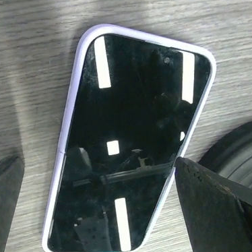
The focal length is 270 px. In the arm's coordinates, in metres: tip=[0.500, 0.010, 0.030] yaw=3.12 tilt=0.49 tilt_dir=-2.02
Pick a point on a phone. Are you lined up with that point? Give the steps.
Phone: pixel (130, 145)
Where the gripper would land: (97, 158)
Offset right in the image ≈ 0.020 m
Offset up in the image ≈ 0.005 m
Image right, in the arm's axes = (cos(yaw), sin(yaw)) = (cos(3.12), sin(3.12)) = (-1.000, 0.022)
Image up, in the arm's axes = (-sin(yaw), cos(yaw)) = (-0.022, -1.000)
Move = offset right × image right + offset up × image up = 0.020 × (-1.000, 0.022) + 0.005 × (-0.022, -1.000) = (-0.020, -0.005) m
Target = tip + move = (0.500, 0.010) + (-0.020, -0.005) = (0.480, 0.005) m
Length of the move = √((-0.020)² + (-0.005)²) = 0.021 m
Lined up (within 0.02 m)? 0.021 ≥ 0.02, so no
